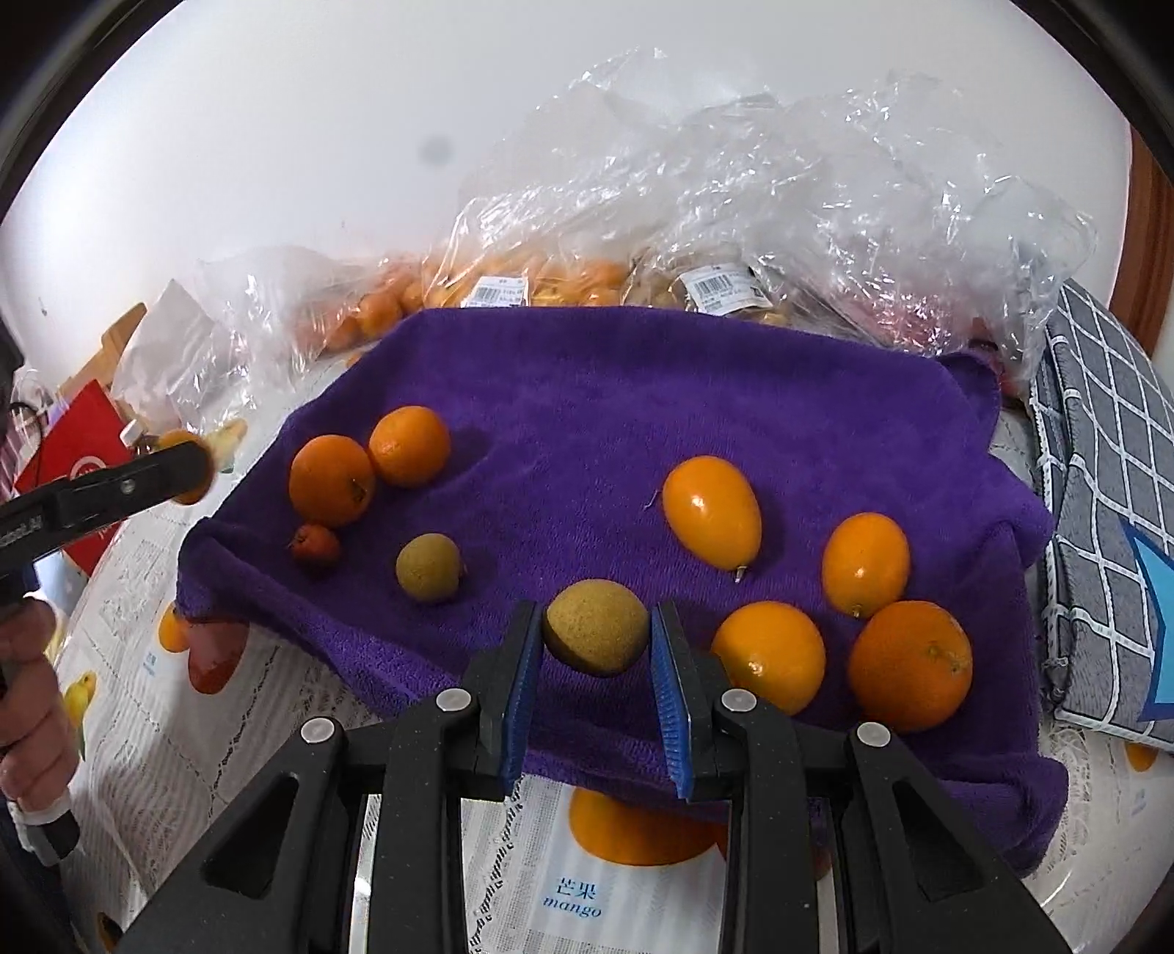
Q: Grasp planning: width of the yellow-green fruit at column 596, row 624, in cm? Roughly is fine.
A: 3
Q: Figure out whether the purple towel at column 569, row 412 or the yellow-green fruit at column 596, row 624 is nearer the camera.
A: yellow-green fruit
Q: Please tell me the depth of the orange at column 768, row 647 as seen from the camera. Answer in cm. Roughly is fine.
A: 11
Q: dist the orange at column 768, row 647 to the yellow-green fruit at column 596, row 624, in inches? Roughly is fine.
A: 2
